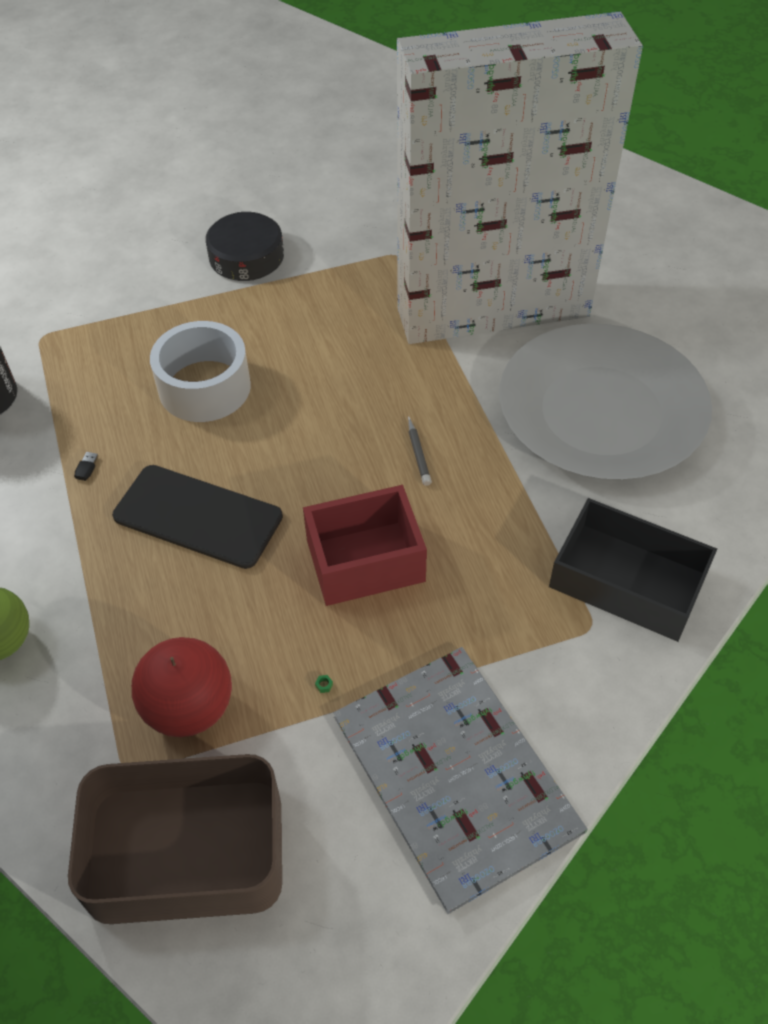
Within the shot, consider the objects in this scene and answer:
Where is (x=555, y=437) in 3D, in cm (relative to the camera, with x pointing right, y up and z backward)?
(16.6, 7.2, -102.2)

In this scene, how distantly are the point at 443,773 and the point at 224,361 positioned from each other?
1.639ft

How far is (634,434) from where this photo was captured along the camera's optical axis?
3.361ft

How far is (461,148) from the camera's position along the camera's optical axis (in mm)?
928

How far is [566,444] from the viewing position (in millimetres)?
1017

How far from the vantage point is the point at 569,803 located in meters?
0.80

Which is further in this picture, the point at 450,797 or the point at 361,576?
the point at 361,576

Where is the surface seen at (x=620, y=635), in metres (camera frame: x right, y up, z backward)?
(0.201, -0.105, -0.896)

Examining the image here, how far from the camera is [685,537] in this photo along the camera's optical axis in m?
0.91

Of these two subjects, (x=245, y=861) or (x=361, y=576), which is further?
(x=361, y=576)

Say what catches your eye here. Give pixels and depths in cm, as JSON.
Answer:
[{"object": "box", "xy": [508, 170], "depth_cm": 95.6}, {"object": "plate", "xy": [605, 401], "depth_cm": 105.1}]

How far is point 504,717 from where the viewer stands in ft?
2.76

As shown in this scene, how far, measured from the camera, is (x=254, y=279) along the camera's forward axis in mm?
1165

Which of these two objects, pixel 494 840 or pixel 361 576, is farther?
pixel 361 576

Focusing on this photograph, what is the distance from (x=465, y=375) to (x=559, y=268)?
0.467 feet

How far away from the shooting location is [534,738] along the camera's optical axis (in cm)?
84.1

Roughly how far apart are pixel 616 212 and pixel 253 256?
0.43 meters

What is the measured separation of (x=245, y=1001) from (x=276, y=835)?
0.366 feet
